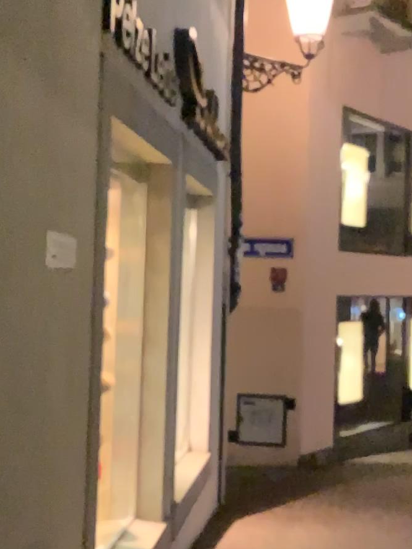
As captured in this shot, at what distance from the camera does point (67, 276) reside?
312cm

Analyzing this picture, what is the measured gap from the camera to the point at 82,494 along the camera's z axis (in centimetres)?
347

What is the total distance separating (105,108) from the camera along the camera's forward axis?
3793mm

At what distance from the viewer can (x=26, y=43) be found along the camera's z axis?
2.54 m

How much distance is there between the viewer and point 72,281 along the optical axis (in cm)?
320

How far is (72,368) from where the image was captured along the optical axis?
3.25m
